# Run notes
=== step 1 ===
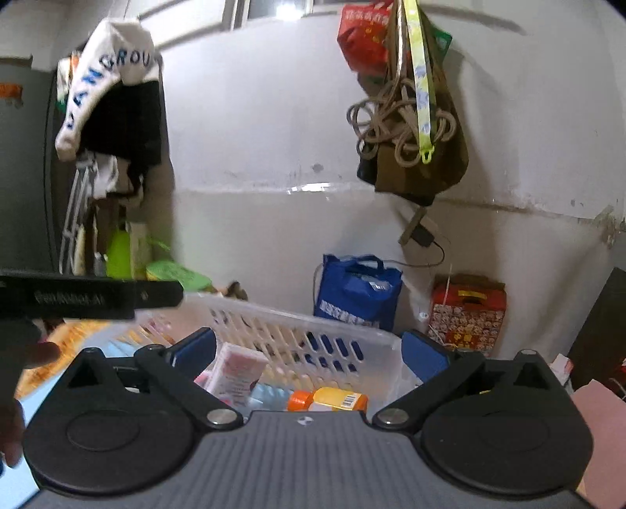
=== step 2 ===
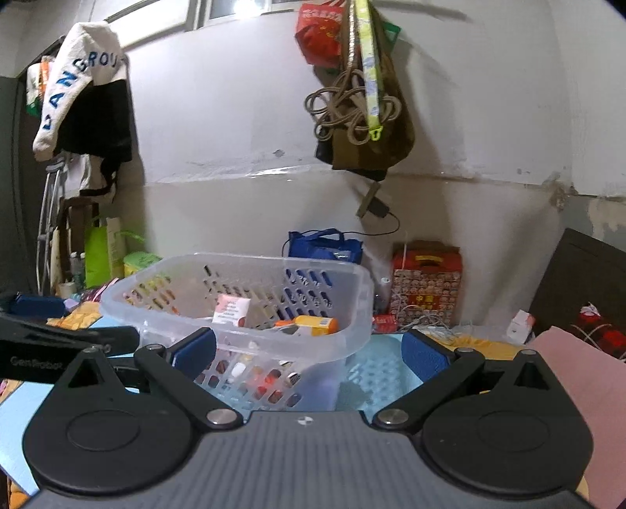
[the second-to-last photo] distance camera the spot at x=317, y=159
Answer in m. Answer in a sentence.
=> The spot at x=317, y=159 sits 0.898 m from the camera.
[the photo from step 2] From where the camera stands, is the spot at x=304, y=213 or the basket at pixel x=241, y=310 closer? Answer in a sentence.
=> Between the spot at x=304, y=213 and the basket at pixel x=241, y=310, the one more in the foreground is the basket at pixel x=241, y=310.
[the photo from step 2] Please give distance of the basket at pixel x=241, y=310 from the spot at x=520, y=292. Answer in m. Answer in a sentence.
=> Measured point to point, the basket at pixel x=241, y=310 and the spot at x=520, y=292 are 1.119 m apart.
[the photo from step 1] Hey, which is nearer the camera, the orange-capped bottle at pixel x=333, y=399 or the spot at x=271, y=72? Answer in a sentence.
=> For the orange-capped bottle at pixel x=333, y=399 versus the spot at x=271, y=72, closer to the camera is the orange-capped bottle at pixel x=333, y=399.
